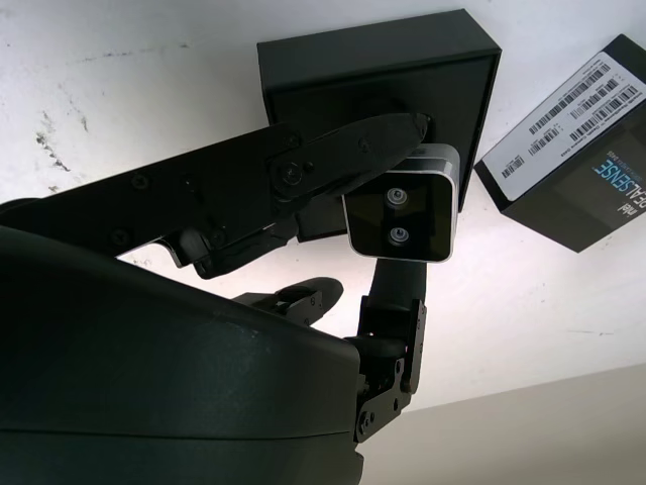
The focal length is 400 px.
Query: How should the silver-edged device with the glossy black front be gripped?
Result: Hold it gently by its sides and keep the fingers off the glossy front.
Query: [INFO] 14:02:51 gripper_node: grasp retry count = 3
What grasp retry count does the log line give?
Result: 3
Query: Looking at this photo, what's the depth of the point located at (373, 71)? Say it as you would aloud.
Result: fourteen centimetres
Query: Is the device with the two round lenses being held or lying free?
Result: Held by the robotic fingers
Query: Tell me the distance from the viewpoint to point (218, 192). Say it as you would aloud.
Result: eight centimetres
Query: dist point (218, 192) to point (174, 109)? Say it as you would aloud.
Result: twelve centimetres
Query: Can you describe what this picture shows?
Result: A black robotic hand is holding a small silver-edged device with a glossy black front over a white surface, with a black box behind it and a labelled RealSense box to the right.
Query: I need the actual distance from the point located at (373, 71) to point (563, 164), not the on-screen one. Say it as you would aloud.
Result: eleven centimetres
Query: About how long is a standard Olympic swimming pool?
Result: 50 metres
